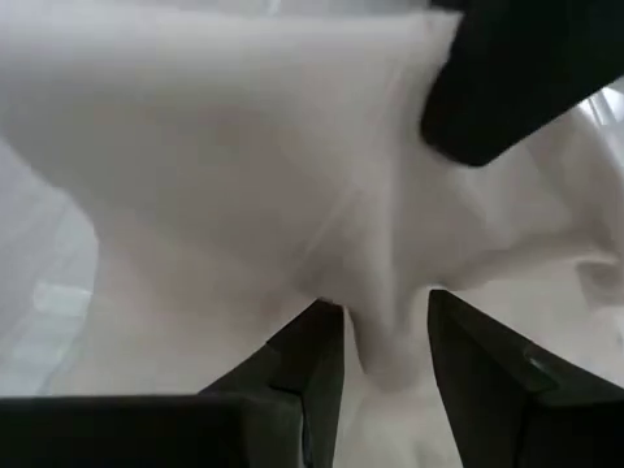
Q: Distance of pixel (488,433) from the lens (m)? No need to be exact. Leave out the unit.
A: 0.07
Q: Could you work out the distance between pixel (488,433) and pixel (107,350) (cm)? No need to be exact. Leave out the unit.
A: 12
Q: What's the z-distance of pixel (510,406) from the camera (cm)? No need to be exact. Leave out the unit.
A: 6
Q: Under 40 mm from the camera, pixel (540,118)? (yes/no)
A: no
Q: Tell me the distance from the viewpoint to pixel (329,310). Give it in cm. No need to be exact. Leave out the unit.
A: 9
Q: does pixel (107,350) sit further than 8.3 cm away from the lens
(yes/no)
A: yes
